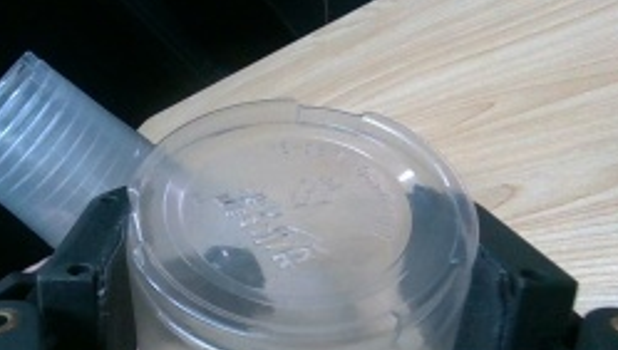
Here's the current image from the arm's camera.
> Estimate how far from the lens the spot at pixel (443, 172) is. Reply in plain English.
The depth of the spot at pixel (443, 172) is 0.092 m.
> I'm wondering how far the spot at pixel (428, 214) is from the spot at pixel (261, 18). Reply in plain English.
The spot at pixel (261, 18) and the spot at pixel (428, 214) are 1.607 m apart.
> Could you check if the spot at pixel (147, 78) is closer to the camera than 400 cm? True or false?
true
